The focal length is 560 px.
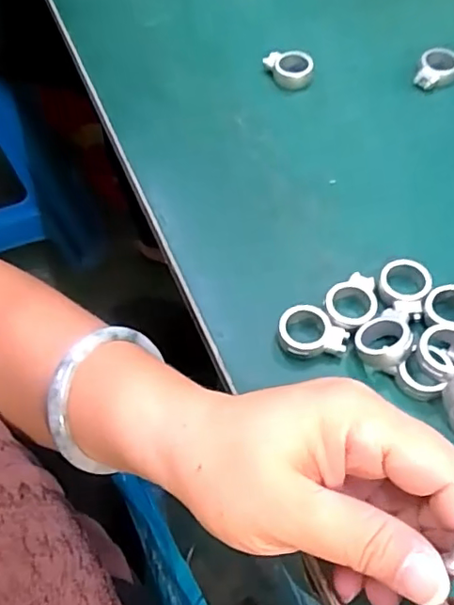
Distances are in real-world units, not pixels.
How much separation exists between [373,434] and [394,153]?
225 mm

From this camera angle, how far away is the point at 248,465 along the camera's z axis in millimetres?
180

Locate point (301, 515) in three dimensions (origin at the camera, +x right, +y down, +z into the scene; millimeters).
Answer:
(24, 68, 174)

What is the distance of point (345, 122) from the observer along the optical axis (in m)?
0.369

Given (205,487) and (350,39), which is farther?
(350,39)

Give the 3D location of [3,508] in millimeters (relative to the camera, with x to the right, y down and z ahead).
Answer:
(-87, 80, 211)

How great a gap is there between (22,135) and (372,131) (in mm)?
749

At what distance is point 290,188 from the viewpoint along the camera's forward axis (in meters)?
0.338

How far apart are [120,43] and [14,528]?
0.339 meters

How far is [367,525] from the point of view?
17.2 cm

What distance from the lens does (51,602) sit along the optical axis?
206 mm

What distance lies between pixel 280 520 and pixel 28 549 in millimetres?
104

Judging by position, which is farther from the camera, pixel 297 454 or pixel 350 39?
pixel 350 39

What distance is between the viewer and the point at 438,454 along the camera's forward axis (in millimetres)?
173

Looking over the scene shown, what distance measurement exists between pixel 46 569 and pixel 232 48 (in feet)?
1.112

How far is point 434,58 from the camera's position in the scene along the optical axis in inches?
15.37

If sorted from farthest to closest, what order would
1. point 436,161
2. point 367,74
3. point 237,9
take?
point 237,9 → point 367,74 → point 436,161

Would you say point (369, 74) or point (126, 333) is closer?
point (126, 333)

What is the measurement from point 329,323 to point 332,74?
0.196 meters

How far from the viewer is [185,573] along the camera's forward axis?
0.321 meters

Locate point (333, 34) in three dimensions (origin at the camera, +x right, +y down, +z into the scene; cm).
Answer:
(7.3, -18.2, 41.2)

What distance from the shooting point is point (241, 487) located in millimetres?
179

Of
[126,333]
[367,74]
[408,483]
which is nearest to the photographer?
[408,483]
